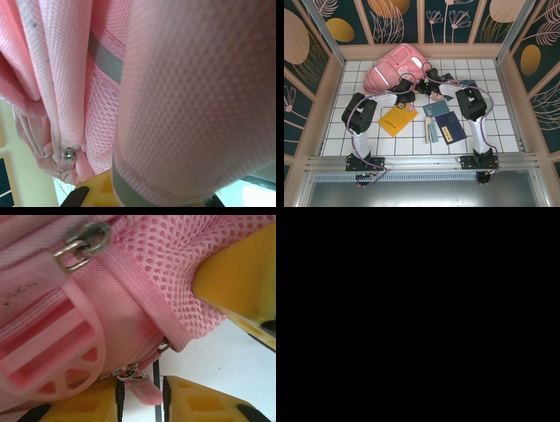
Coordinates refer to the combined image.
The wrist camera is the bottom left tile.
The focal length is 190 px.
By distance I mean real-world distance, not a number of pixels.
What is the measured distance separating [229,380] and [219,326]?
0.037m

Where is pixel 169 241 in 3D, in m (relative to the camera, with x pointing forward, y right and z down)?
(0.071, 0.012, -0.029)

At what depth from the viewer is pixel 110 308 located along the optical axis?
71 millimetres

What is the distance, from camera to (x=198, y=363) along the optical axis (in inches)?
4.79

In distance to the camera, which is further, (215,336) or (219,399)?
(215,336)

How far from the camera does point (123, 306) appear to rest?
0.073 m

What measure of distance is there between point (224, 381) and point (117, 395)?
8.4 cm

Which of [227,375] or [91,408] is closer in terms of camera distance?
[91,408]

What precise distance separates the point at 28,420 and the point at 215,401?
0.063 metres

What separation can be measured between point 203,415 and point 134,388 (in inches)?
1.95

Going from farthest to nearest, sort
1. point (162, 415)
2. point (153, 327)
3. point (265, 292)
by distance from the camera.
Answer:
point (162, 415) → point (153, 327) → point (265, 292)

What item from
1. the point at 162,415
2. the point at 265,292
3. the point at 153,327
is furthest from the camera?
the point at 162,415

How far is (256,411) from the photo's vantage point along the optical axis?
60 mm

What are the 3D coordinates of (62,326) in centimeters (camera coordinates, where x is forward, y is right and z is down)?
(6.2, -2.5, 0.3)

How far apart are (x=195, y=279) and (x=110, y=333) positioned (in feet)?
0.140

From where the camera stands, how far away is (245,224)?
0.222ft

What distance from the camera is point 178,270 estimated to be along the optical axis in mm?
75

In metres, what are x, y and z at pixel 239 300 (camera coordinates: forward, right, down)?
(0.061, 0.033, -0.006)

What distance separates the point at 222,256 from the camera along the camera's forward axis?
0.227ft

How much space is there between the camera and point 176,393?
72 mm

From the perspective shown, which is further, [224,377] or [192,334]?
[224,377]

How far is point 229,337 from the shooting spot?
0.129 metres
